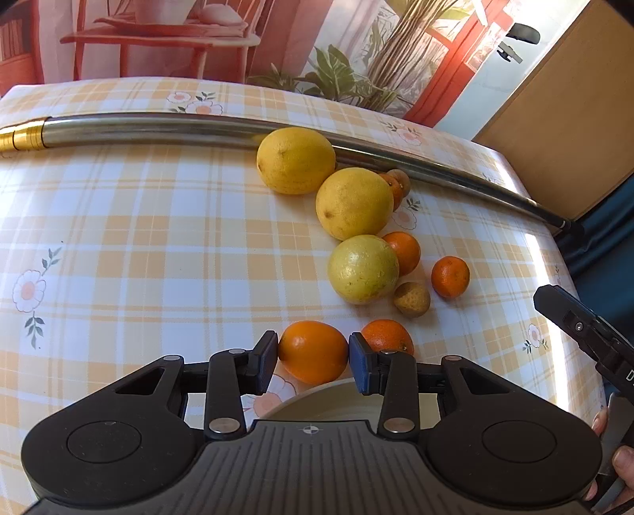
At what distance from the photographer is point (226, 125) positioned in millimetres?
221

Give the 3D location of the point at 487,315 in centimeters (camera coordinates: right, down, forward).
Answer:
(17.6, 4.8, 25.8)

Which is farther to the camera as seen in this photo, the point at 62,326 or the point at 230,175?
the point at 230,175

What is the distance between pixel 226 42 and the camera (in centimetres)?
46.4

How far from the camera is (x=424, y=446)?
54 mm

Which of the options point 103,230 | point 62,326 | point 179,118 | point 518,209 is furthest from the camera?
point 518,209

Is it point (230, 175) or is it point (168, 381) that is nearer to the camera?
point (168, 381)

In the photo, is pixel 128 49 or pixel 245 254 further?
pixel 128 49

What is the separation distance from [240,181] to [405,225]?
0.515 ft

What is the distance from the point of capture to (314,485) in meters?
0.043

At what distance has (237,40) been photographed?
1.528 feet

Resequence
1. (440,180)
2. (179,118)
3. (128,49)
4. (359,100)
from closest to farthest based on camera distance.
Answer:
(179,118)
(440,180)
(128,49)
(359,100)

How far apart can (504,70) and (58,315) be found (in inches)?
46.60

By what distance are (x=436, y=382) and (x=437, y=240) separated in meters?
0.219

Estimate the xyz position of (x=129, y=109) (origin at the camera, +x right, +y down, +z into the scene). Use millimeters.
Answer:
(-185, -161, 229)

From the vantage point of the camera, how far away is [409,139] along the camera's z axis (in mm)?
365

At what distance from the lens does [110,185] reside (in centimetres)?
18.5

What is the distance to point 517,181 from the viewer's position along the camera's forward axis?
472 mm

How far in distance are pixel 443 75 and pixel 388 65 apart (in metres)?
0.140

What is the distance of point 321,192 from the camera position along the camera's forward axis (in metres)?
0.208

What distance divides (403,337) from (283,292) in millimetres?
84

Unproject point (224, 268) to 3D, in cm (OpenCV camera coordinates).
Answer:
(-5.7, 0.1, 19.1)

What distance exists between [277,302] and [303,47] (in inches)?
22.97
